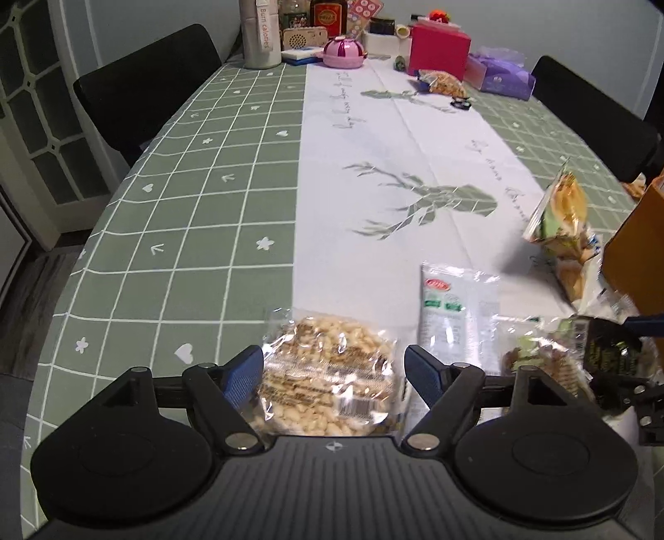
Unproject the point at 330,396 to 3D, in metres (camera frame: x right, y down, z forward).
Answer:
(-0.001, 0.057, 0.140)

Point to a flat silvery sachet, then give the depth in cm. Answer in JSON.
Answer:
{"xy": [454, 316], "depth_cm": 19.2}

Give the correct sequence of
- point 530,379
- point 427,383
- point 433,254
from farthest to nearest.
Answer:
point 433,254, point 427,383, point 530,379

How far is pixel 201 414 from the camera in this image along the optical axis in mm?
69

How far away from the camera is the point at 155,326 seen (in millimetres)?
193

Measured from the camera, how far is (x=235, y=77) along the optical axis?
508 millimetres

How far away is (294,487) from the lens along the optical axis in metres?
0.05

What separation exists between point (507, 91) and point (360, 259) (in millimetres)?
598

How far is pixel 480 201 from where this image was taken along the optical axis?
0.920 feet

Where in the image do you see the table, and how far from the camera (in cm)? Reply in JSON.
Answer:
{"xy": [186, 207], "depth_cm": 26.7}

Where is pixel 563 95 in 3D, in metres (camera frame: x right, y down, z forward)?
(0.579, -0.456, 0.512)

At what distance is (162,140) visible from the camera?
1.157ft

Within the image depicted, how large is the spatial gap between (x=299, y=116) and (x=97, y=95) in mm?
336

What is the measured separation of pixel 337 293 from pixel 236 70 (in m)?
0.60

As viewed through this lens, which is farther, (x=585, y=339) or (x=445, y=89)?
(x=445, y=89)

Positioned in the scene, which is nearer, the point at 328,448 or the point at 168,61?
the point at 328,448

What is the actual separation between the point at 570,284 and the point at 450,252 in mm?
111

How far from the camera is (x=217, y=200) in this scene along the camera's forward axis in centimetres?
27.2

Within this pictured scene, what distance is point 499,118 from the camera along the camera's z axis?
0.43m
